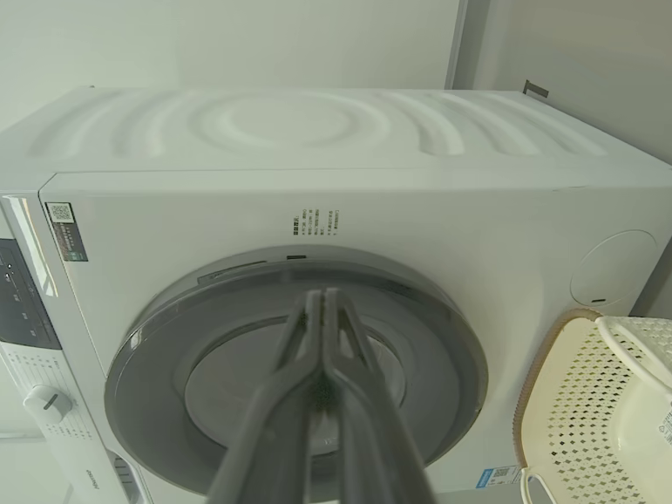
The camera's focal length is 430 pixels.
lens-to-door @ [451, 346] distance	19.5 in
lens-to-spot at [237, 313] distance	16.2 in
lens-to-spot at [260, 177] distance	15.9 in
lens-to-spot at [647, 329] distance	17.2 in
